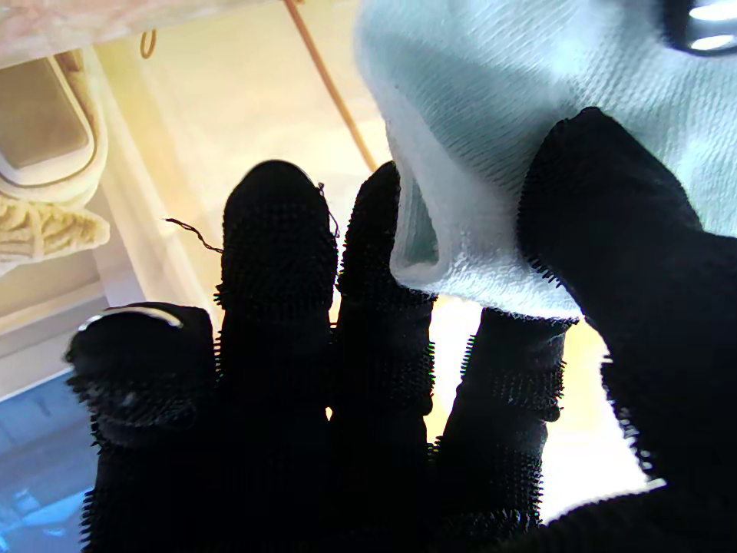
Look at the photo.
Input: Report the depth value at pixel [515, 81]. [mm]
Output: 84
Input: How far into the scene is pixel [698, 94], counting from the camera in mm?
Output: 85
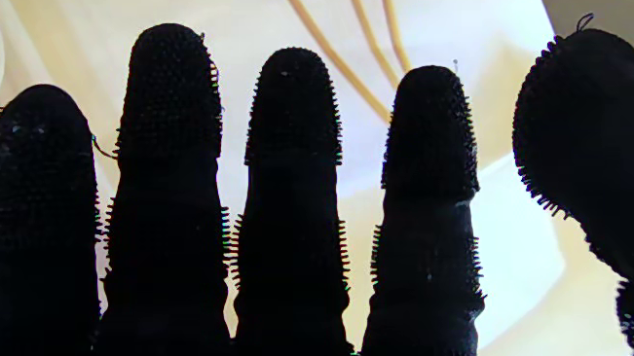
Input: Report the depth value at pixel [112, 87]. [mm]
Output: 508
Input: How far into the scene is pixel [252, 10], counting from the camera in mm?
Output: 547
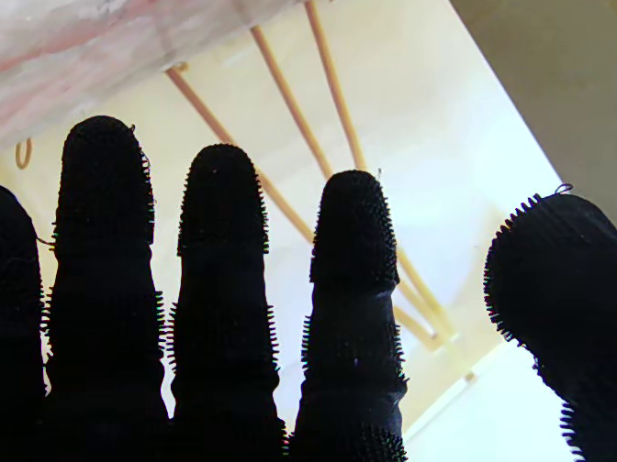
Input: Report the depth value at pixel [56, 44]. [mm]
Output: 275
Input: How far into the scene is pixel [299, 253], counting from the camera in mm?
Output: 542
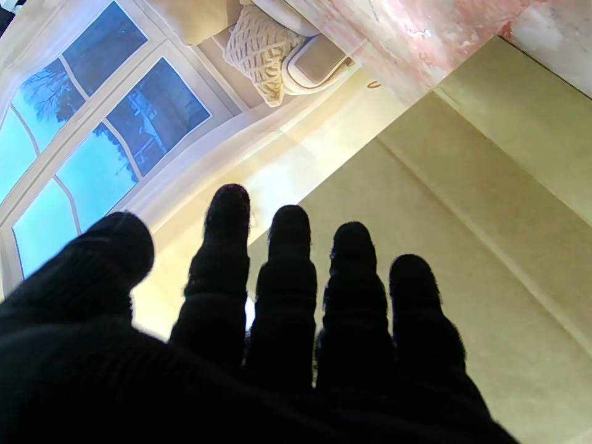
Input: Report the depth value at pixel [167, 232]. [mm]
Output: 706
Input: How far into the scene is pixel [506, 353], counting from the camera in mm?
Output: 219
